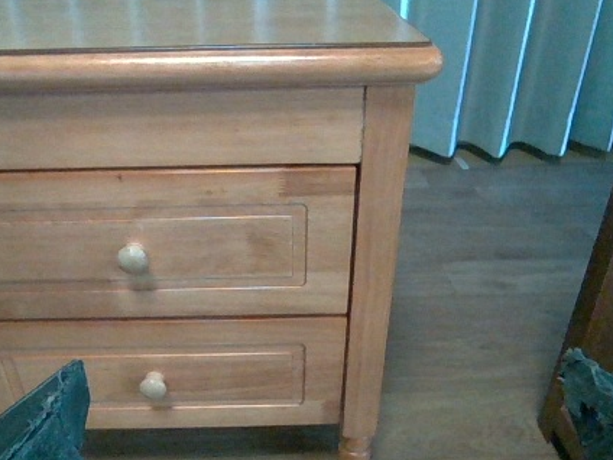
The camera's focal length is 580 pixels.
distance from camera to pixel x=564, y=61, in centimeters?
around 148.9 cm

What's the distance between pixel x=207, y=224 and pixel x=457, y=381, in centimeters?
around 50.4 cm

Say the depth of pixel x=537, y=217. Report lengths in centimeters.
around 129.1 cm

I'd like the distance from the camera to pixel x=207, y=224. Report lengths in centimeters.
around 47.7 cm

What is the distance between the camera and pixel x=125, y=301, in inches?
around 20.2 in

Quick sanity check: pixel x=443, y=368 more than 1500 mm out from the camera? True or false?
false

